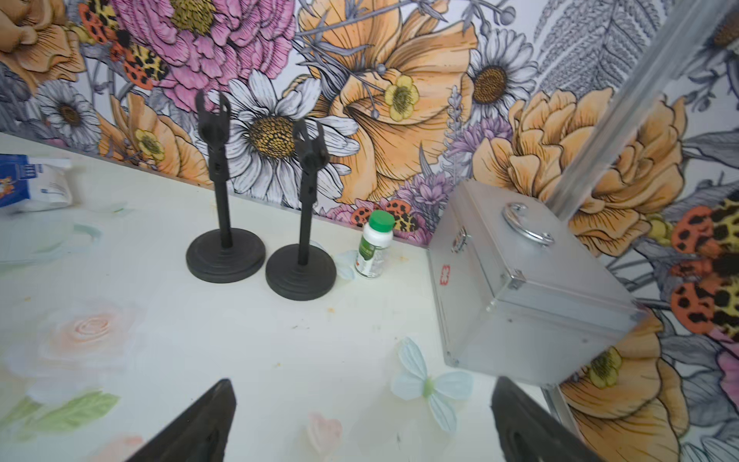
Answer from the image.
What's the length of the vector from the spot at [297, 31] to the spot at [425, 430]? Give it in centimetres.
56.1cm

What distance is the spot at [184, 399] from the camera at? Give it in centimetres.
26.1cm

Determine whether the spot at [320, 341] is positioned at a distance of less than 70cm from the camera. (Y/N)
Y

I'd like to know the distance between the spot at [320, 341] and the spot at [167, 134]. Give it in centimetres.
53.3cm

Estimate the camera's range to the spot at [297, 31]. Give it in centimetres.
42.2cm

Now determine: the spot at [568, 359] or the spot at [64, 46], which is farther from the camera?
the spot at [64, 46]

